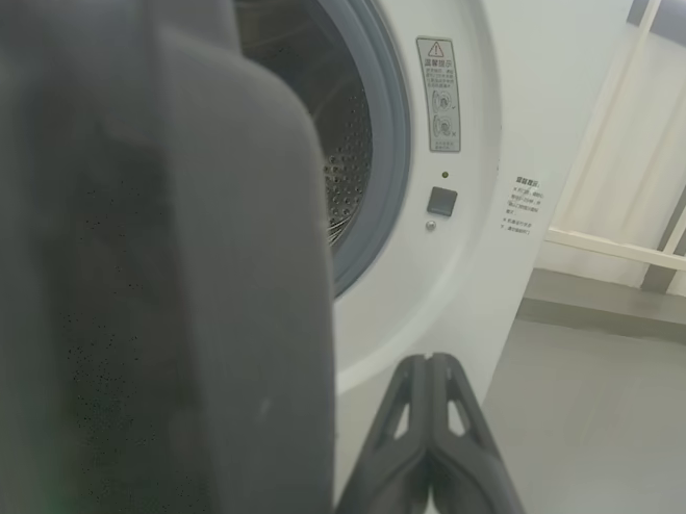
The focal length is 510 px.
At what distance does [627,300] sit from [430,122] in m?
1.236

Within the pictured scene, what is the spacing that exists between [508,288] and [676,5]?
104.9cm

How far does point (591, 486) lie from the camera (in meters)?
0.731

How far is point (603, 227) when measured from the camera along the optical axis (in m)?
1.284

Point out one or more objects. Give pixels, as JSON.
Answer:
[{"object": "door", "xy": [35, 330]}]

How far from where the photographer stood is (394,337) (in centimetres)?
43.0

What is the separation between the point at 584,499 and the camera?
0.703m

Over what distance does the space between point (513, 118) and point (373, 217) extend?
127mm

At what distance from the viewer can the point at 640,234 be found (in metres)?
1.293

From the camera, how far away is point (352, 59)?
0.354 metres

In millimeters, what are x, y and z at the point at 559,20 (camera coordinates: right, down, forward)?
(144, -160, 325)

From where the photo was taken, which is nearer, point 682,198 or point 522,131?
point 522,131

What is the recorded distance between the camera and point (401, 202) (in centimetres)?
39.3

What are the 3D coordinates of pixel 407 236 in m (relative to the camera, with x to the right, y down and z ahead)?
(0.051, -0.016, 0.402)

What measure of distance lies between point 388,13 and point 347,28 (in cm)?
2.9

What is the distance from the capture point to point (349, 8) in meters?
0.333

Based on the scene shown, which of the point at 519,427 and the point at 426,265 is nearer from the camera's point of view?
the point at 426,265

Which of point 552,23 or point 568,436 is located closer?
point 552,23
